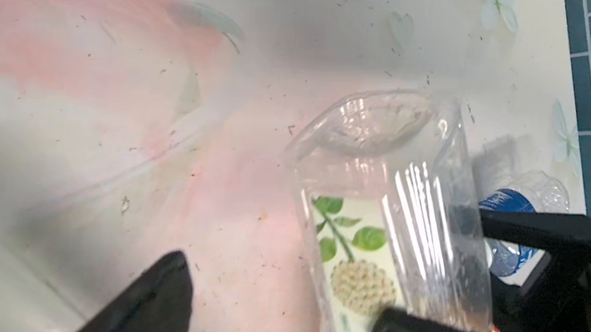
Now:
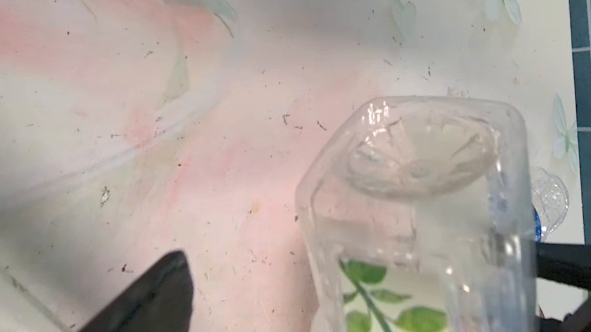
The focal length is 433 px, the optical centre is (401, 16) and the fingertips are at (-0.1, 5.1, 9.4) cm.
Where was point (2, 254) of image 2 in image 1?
[34, 259]
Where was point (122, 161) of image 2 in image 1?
[140, 173]
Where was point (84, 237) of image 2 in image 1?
[107, 243]
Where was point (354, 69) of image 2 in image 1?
[355, 81]
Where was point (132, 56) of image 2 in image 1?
[147, 75]
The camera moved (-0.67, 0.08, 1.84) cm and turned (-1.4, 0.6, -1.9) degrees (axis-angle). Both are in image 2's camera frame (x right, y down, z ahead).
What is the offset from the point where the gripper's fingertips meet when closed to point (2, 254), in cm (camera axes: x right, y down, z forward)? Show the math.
Match in image 1: (34, 259)
Lens distortion: small
With the camera's turn undone = (34, 259) rotated by (1.4, -0.6, 1.9) degrees = (23, 235)
Shift in x = 23 - 2 = 21 px
Pixels from centre = 23 - 401 = -378 px
Depth = (focal length × move right - pixels from centre × move ahead) / shift = (433 × (-0.67) - (-378) × 1.84) / 21 = (-290.11 - (-695.52)) / 21 = 405.41 / 21 = 19.3 cm
Right of the camera ≈ -17.8 cm
Down from the camera ≈ 9.9 cm
From the fingertips = (right, down, depth) - fingertips = (-17.8, 9.9, 19.3) - (-0.1, 5.1, 9.4) = (-17.7, 4.8, 9.9) cm
Between the fingers? no
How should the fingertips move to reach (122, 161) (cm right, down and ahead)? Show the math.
Match in image 1: (140, 173)
Lens distortion: small
With the camera's turn undone = (140, 173) rotated by (1.4, -0.6, 1.9) degrees = (131, 153)
Shift in x = 131 - 122 = 9 px, too small to triangulate
Depth by eye ≈ 22.9 cm
Right of the camera ≈ -14.7 cm
Down from the camera ≈ 7.1 cm
From the fingertips = (right, down, depth) - fingertips = (-14.7, 7.1, 22.9) - (-0.1, 5.1, 9.4) = (-14.6, 2.0, 13.5) cm
Between the fingers? no
